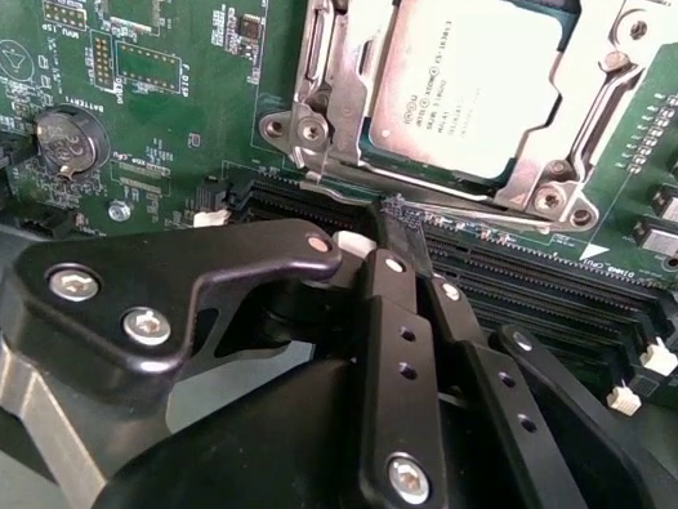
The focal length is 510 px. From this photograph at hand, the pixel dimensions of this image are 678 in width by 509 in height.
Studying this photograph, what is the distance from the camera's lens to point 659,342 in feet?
0.49

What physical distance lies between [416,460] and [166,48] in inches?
5.21

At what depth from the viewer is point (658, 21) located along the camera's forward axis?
113 mm

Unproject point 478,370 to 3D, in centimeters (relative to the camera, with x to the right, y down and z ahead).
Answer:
(2.6, 2.2, 9.4)

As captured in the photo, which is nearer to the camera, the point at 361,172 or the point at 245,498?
the point at 245,498

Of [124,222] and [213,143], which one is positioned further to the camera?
[124,222]

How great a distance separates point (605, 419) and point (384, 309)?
51 millimetres

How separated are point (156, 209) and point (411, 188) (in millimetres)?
90

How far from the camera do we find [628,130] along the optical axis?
13.2cm

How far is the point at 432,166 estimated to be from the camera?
0.14 m

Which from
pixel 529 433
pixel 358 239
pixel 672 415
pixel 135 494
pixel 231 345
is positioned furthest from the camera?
pixel 672 415

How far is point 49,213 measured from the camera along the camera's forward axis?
188mm

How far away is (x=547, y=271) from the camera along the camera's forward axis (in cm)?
15.7

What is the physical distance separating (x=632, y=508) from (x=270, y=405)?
63 millimetres

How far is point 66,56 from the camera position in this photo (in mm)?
155

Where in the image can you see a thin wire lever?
[338,193]

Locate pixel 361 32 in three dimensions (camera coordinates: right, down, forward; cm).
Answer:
(0.6, -5.5, 12.7)

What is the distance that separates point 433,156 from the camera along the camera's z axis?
139mm
